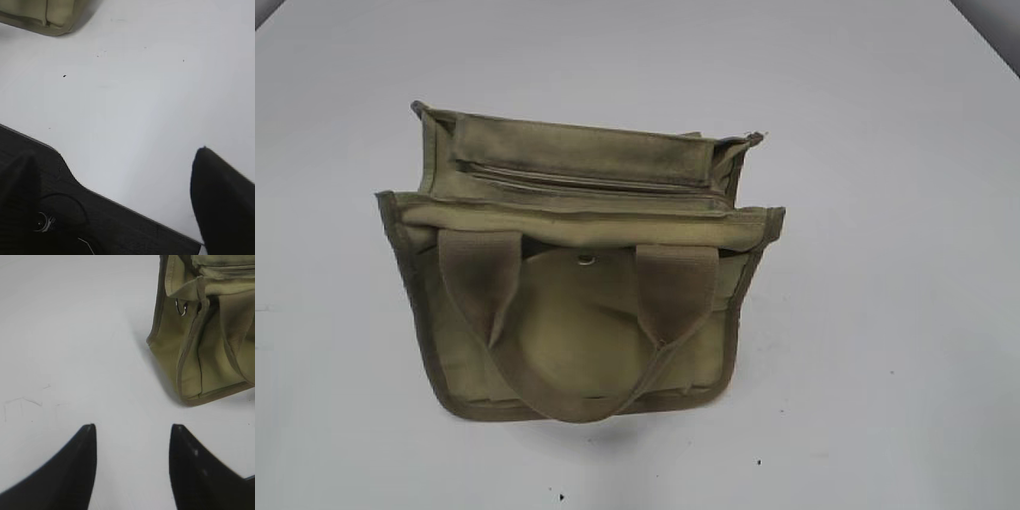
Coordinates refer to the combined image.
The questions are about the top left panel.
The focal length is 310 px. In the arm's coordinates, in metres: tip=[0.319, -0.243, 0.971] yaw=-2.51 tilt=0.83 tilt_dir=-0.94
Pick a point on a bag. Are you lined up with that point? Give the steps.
Bag: at (12, 3)
Spot straight below the gripper: (113, 233)
Error right in the picture ≈ -0.116 m
Error up in the picture ≈ 0.235 m
Picture right, in the arm's axes = (cos(yaw), sin(yaw)) = (cos(-2.51), sin(-2.51)) = (-0.807, -0.590)
Picture up, in the arm's axes = (-sin(yaw), cos(yaw)) = (0.590, -0.807)
Move = error right × picture right + error up × picture up = -0.116 × (-0.807, -0.590) + 0.235 × (0.590, -0.807) = (0.232, -0.121) m
Goal = tip + move = (0.319, -0.243) + (0.232, -0.121) = (0.551, -0.364) m
Length of the move = √(0.232² + (-0.121)²) = 0.262 m
Lined up (within 0.02 m)? 0.262 ≥ 0.02, so no
